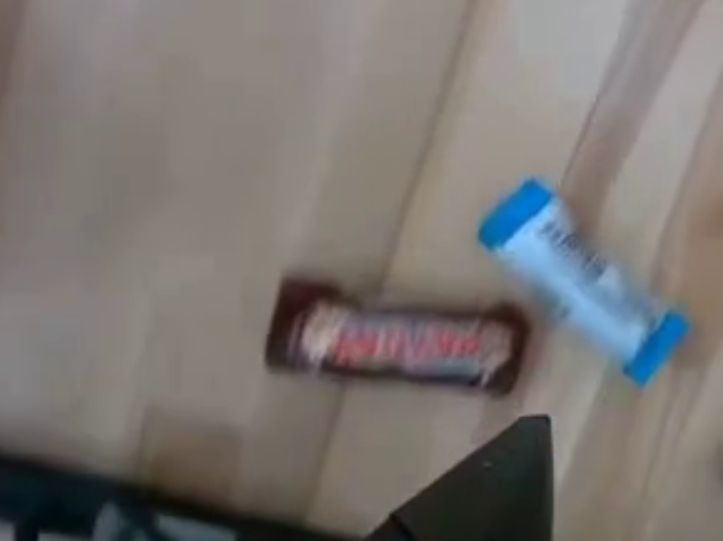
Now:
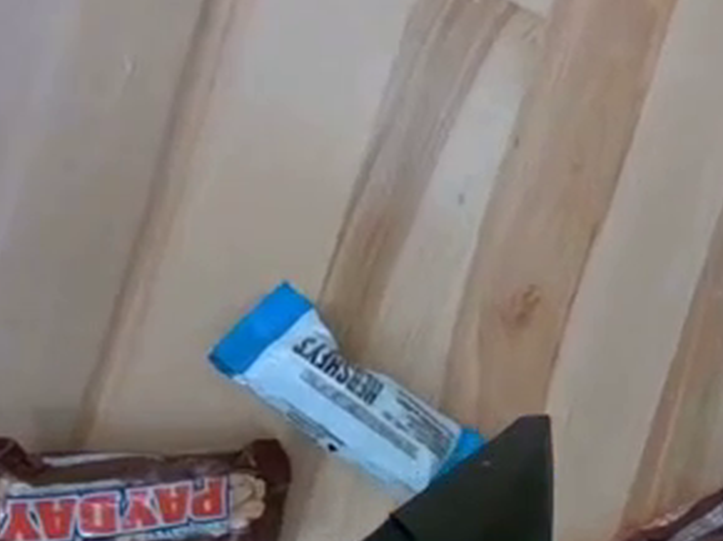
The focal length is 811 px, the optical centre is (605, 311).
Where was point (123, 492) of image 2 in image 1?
[412, 330]
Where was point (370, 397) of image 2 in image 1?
[596, 275]
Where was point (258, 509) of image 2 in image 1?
[505, 355]
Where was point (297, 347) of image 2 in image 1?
[541, 231]
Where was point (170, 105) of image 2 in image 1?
[459, 30]
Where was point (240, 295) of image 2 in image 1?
[501, 185]
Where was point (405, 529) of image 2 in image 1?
on the gripper
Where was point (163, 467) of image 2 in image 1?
[439, 316]
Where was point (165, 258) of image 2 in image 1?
[448, 152]
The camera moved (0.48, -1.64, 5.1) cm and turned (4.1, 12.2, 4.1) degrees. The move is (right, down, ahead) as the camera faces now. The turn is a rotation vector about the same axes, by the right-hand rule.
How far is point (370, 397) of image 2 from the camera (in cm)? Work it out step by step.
Same point in image 1: (596, 275)
Lens distortion: small
Without the rotation = (596, 275) rotated by (-4.1, -12.2, -4.1) degrees = (420, 340)
Disparity in y = 340 - 397 = -57 px
Pixels from centre = 340 - 311 = 29 px
Depth = (focal length * move down - pixels from centre * move ahead) / disparity = (811 * (-1.64) - 29 * 5.1) / (-57) = (-1330.04 - 147.9) / (-57) = -1477.94 / (-57) = 25.9 cm
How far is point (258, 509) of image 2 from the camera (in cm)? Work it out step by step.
Same point in image 1: (505, 355)
Lens distortion: small
Without the rotation = (505, 355) rotated by (-4.1, -12.2, -4.1) degrees = (327, 431)
Disparity in y = 431 - 509 = -78 px
Pixels from centre = 431 - 311 = 120 px
Depth = (focal length * move down - pixels from centre * move ahead) / disparity = (811 * (-1.64) - 120 * 5.1) / (-78) = (-1330.04 - 612) / (-78) = -1942.04 / (-78) = 24.9 cm
